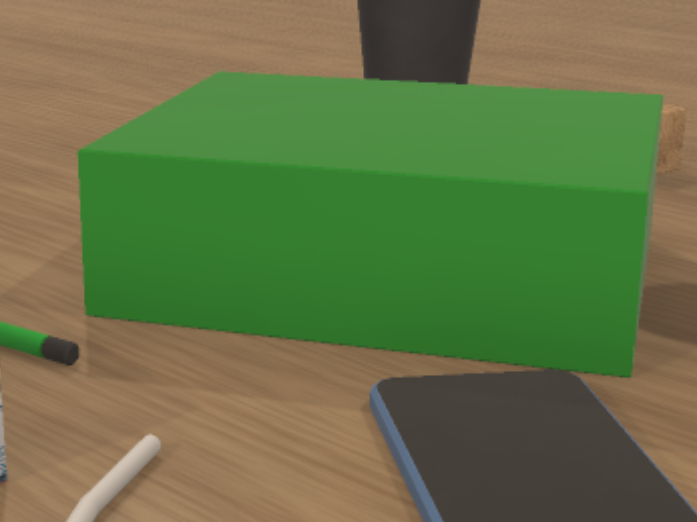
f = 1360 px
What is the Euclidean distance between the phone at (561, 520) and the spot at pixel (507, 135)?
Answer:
19.2cm
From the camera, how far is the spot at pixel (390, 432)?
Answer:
39.6cm
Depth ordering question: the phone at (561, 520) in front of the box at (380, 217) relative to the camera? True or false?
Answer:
True
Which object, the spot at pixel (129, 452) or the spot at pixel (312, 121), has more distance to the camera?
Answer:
The spot at pixel (312, 121)
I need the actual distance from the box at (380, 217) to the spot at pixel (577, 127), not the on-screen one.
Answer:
10.2cm
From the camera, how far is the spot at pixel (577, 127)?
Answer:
51.7cm
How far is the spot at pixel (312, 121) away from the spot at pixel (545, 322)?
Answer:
12.7cm
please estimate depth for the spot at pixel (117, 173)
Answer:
47.5cm
